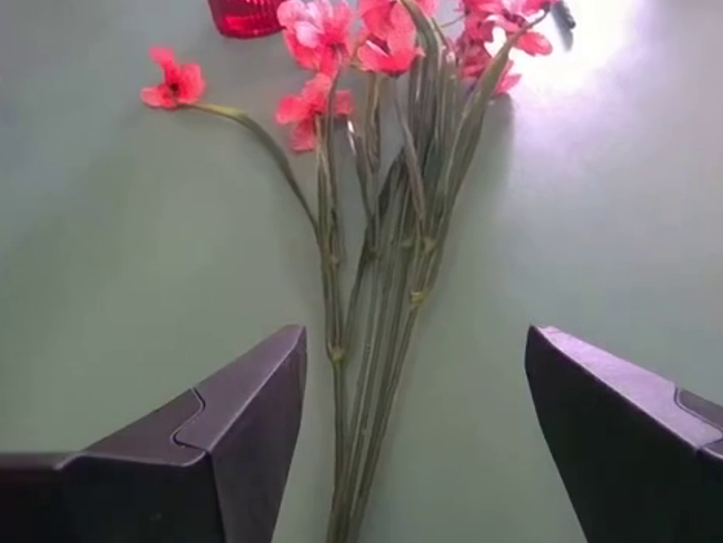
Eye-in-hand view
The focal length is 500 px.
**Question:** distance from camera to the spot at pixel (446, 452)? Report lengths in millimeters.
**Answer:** 147 millimetres

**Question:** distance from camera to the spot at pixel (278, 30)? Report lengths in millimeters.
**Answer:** 309 millimetres

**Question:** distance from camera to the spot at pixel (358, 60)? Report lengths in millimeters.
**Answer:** 243 millimetres

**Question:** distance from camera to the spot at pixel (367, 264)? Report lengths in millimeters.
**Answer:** 191 millimetres

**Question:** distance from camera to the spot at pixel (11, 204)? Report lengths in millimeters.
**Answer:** 234 millimetres

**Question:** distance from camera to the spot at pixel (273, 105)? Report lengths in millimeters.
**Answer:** 264 millimetres

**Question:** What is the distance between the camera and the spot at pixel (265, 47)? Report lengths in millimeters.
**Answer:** 305 millimetres

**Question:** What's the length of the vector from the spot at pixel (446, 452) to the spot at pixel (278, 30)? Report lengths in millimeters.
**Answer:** 270 millimetres

